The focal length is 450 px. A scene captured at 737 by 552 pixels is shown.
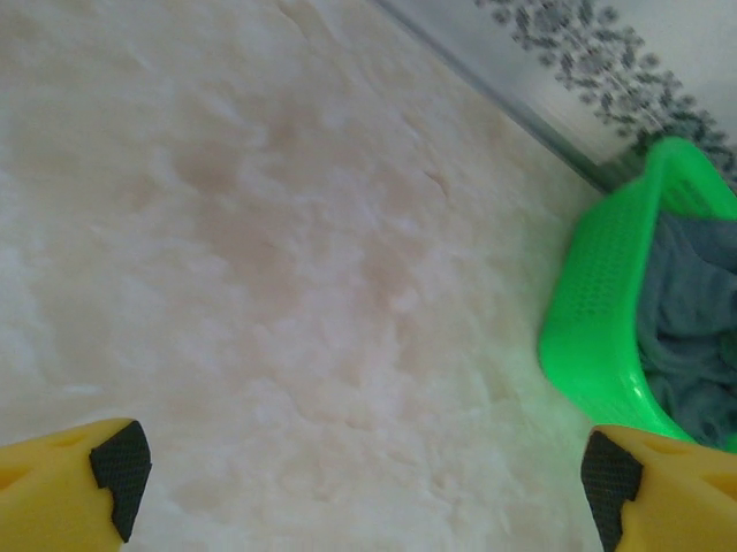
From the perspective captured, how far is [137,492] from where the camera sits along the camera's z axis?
0.300 ft

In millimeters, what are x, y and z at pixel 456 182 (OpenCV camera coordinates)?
(78, -79, 369)

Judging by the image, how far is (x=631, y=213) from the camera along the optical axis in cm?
34.7

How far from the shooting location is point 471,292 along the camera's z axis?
13.84 inches

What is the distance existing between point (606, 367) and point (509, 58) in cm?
28.5

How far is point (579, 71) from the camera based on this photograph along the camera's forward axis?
0.41 m

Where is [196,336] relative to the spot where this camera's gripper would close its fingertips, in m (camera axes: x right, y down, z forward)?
(-0.088, -0.004, 0.146)

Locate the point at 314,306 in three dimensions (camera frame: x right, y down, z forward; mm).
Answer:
(-28, 16, 279)

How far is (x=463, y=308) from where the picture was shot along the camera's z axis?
344 millimetres

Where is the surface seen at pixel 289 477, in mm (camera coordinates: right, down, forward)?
(-39, 109, 248)

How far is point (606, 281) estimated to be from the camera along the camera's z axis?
0.33 meters

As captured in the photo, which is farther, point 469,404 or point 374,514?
point 469,404

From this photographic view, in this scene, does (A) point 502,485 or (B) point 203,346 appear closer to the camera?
(B) point 203,346

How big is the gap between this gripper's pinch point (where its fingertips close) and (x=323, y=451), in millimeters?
182

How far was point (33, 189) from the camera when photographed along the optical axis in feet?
0.70

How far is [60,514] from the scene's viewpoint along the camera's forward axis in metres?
0.07

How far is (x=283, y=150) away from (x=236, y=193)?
4.6cm

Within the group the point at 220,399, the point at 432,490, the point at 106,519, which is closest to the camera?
the point at 106,519

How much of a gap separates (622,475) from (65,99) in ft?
0.92

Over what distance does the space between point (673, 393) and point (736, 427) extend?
85 millimetres

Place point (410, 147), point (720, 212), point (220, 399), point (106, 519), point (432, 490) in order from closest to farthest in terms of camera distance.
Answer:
point (106, 519), point (220, 399), point (432, 490), point (410, 147), point (720, 212)

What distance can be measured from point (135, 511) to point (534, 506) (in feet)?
1.09

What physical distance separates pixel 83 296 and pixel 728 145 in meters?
0.56

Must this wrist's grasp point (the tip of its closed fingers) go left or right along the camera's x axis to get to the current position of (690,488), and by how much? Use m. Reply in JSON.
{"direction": "right", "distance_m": 0.047}

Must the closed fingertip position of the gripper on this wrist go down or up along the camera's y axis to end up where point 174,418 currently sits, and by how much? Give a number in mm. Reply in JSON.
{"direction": "down", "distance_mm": 35}

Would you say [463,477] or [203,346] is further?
[463,477]

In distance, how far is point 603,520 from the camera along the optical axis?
8.7cm
